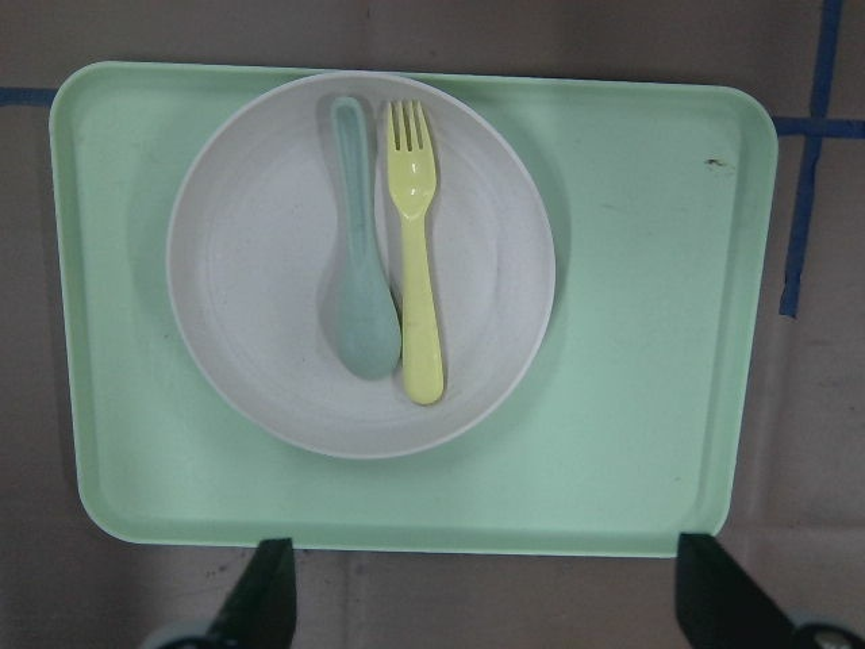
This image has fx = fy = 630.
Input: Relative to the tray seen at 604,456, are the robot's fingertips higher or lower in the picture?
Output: lower
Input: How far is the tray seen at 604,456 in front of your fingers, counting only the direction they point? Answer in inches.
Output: 8.1
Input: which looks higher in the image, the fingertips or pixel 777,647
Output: the fingertips
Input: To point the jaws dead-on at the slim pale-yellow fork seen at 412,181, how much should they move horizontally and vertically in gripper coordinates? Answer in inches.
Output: left: 1.0, then up: 4.5
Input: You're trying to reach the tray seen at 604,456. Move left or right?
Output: right
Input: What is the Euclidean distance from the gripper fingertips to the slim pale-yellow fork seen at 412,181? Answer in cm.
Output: 21.2
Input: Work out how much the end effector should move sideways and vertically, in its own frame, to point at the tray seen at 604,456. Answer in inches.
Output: right: 3.4, then down: 1.6
